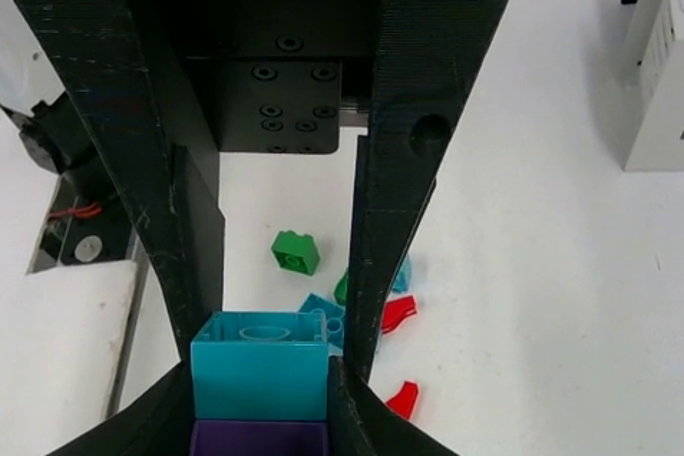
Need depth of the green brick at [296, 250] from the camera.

Estimated at 46.9 cm.

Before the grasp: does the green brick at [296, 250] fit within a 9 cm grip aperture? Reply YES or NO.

YES.

